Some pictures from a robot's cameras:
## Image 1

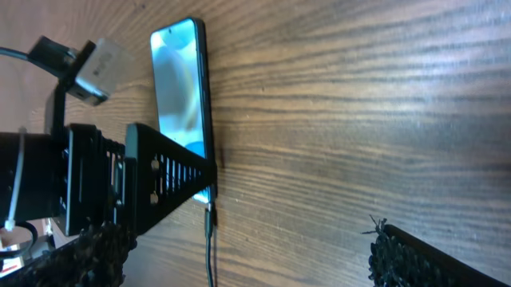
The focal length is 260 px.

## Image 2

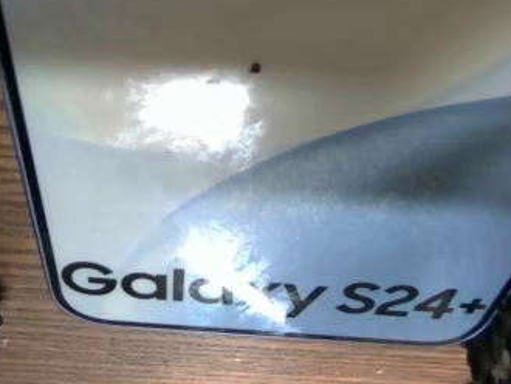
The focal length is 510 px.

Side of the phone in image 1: left.
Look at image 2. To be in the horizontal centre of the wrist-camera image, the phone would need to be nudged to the left.
